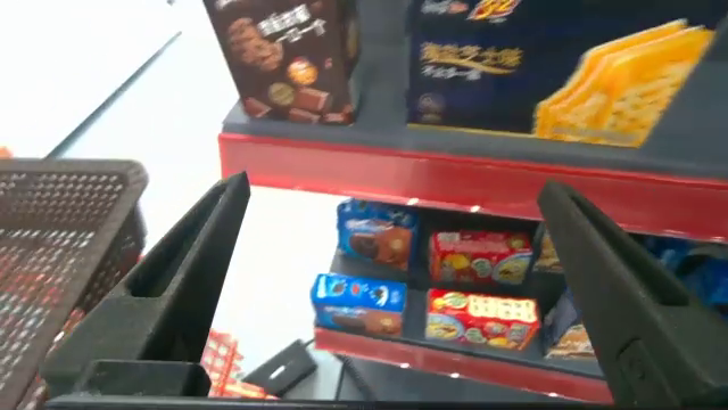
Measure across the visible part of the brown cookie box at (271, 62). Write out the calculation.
Actual size ≈ 8.8 cm
Edges: (226, 62), (353, 62)
Size in pixels = 353 - 226 = 127 px
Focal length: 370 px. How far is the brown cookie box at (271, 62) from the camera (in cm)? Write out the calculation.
Distance from the camera = focal length · actual size / size in pixels = 370 · 8.8 / 127 = 25.6 cm
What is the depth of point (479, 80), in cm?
23.7
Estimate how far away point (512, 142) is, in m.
0.256
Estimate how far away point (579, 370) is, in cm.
52.3
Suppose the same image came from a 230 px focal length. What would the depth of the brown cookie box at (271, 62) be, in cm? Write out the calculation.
Distance from the camera = focal length · actual size / size in pixels = 230 · 8.8 / 127 = 15.9 cm
